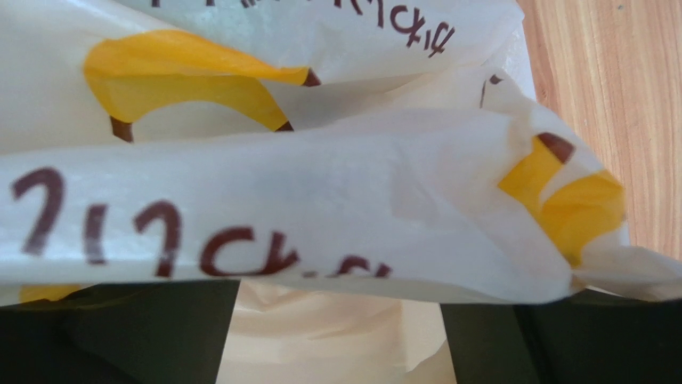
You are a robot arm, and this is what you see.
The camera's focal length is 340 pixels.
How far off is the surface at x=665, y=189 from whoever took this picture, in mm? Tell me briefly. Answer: Measured from the camera, the surface at x=665, y=189 is 222 mm away.
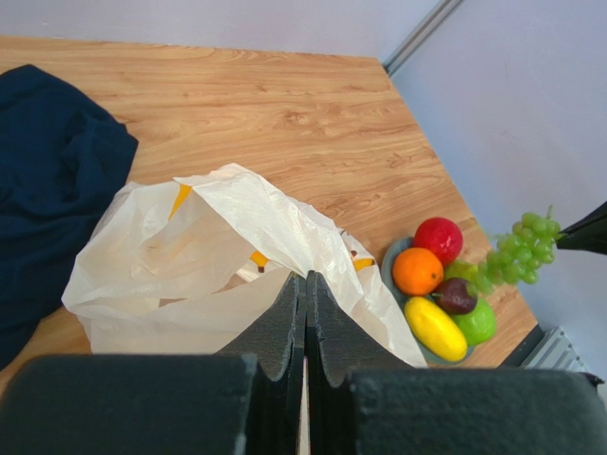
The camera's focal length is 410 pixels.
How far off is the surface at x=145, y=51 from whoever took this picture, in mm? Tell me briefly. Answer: Measured from the camera, the surface at x=145, y=51 is 614 mm away.
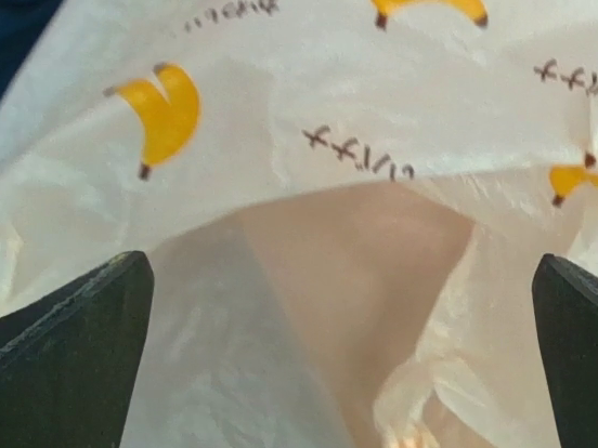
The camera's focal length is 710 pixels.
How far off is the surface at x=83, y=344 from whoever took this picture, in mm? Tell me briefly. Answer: Measured from the camera, the surface at x=83, y=344 is 112 mm away.
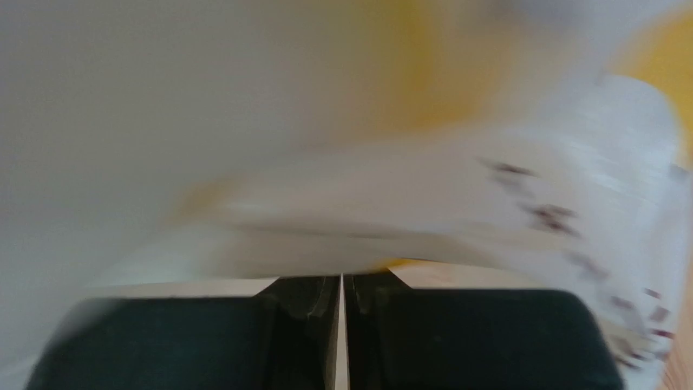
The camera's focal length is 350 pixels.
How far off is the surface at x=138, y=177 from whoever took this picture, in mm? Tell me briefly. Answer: Measured from the camera, the surface at x=138, y=177 is 177 mm away.
